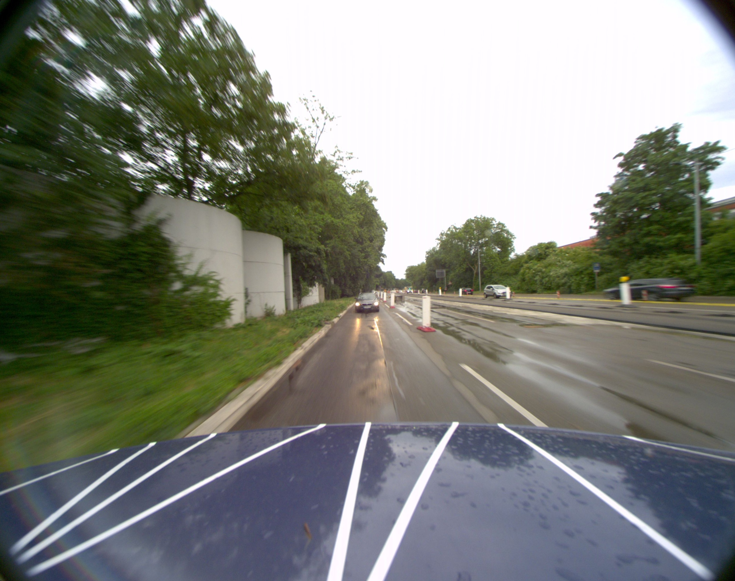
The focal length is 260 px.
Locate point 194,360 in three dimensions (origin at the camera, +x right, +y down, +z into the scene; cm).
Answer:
(-360, 140, 534)

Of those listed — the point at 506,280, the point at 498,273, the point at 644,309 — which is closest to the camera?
the point at 644,309

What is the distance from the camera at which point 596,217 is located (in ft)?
84.7

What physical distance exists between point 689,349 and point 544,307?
10161 mm

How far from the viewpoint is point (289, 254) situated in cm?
1677

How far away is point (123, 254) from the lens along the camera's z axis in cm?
702

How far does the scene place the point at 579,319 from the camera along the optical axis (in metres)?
11.0

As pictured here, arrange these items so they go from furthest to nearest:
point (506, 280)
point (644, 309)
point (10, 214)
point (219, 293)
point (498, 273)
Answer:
point (498, 273) > point (506, 280) > point (644, 309) > point (219, 293) > point (10, 214)

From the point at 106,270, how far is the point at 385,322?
32.4 ft

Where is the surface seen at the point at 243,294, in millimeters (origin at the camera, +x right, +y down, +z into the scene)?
(-5917, 59, 12195)

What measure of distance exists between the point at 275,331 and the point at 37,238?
20.0ft

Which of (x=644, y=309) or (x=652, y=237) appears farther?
(x=652, y=237)

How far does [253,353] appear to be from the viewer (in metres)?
6.38

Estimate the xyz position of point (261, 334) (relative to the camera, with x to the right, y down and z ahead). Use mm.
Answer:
(-3593, 1390, 8647)

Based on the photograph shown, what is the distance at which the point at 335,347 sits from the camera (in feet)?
25.0

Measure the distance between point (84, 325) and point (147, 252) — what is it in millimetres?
2347

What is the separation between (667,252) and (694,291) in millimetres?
9541

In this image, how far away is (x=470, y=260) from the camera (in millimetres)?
71322

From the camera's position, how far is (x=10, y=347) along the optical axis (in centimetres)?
566

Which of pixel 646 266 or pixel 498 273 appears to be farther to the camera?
pixel 498 273

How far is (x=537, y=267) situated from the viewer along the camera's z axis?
3708cm

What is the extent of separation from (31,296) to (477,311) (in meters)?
18.3
